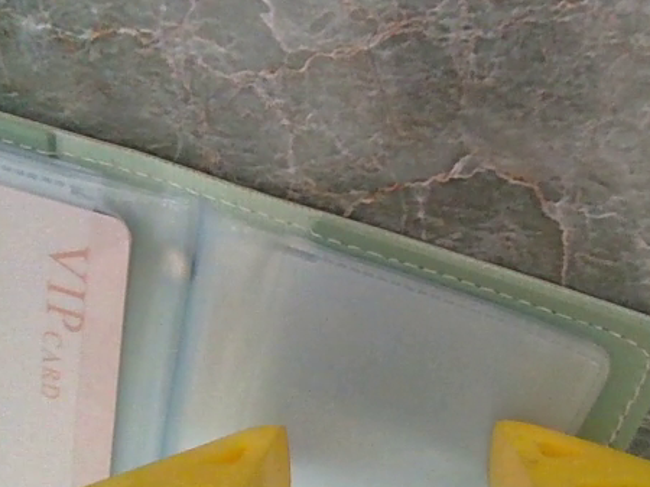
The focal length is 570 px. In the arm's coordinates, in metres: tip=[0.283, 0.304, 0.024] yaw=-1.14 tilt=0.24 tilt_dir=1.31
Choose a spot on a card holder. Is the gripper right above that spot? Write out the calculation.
Card holder: pixel (384, 344)
Going straight down, the gripper lands at: (392, 431)
Offset right in the picture ≈ -0.001 m
Offset up in the picture ≈ 0.017 m
Picture right, in the arm's axes = (cos(yaw), sin(yaw)) = (cos(-1.14), sin(-1.14)) = (0.418, -0.909)
Picture up, in the arm's axes = (-sin(yaw), cos(yaw)) = (0.909, 0.418)
Move = offset right × picture right + offset up × picture up = -0.001 × (0.418, -0.909) + 0.017 × (0.909, 0.418) = (0.015, 0.008) m
Goal = tip + move = (0.283, 0.304) + (0.015, 0.008) = (0.298, 0.312) m
Length of the move = √(0.015² + 0.008²) = 0.017 m
Lined up (within 0.02 m)? 0.017 < 0.02, so yes
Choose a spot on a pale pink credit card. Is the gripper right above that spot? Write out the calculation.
Pale pink credit card: pixel (22, 272)
Going straight down, the gripper lands at: (392, 431)
Offset right in the picture ≈ -0.068 m
Offset up in the picture ≈ 0.026 m
Picture right, in the arm's axes = (cos(yaw), sin(yaw)) = (cos(-1.14), sin(-1.14)) = (0.418, -0.909)
Picture up, in the arm's axes = (-sin(yaw), cos(yaw)) = (0.909, 0.418)
Move = offset right × picture right + offset up × picture up = -0.068 × (0.418, -0.909) + 0.026 × (0.909, 0.418) = (-0.005, 0.073) m
Goal = tip + move = (0.283, 0.304) + (-0.005, 0.073) = (0.278, 0.377) m
Length of the move = √((-0.005)² + 0.073²) = 0.073 m
Lined up (within 0.02 m)? 0.073 ≥ 0.02, so no
